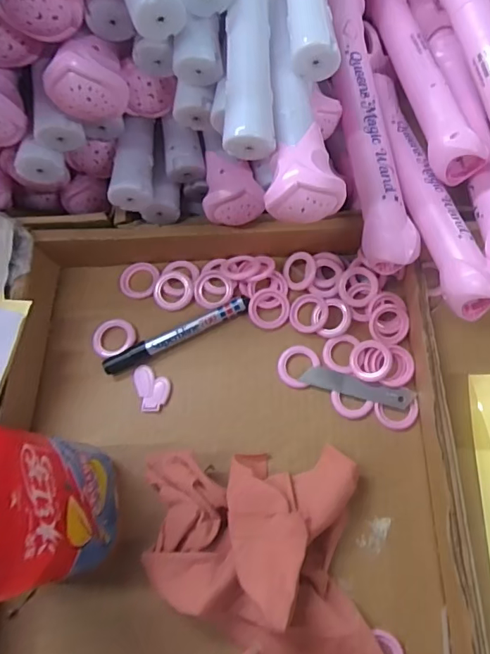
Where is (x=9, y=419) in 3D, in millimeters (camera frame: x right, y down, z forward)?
(-176, 69, 417)

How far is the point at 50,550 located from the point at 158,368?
0.17 meters

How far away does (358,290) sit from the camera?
434 mm

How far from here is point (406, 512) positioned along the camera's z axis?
0.38 m

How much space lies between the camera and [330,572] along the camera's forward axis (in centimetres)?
37.0

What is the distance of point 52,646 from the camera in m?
0.40

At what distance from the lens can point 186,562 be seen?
0.37 meters

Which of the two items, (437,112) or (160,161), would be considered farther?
(160,161)

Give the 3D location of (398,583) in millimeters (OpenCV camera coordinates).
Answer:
(120, 193, 366)

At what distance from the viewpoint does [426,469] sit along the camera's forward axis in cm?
38.4

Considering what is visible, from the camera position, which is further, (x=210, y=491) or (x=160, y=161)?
(x=160, y=161)

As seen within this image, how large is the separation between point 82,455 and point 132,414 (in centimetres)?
8.0

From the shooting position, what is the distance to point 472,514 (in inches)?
14.64

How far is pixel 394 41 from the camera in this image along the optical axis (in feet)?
1.36

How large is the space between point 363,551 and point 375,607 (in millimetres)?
37

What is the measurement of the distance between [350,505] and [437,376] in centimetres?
12.5

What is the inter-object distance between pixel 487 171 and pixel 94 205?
0.36 meters

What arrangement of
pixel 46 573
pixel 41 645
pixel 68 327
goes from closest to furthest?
1. pixel 46 573
2. pixel 41 645
3. pixel 68 327

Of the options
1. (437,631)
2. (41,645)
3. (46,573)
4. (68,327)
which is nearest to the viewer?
(46,573)

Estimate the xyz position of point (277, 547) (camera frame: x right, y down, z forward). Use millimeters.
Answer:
(27, 150, 345)

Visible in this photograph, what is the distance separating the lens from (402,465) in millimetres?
390

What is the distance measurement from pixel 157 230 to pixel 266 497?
245 millimetres

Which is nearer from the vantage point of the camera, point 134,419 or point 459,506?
point 459,506
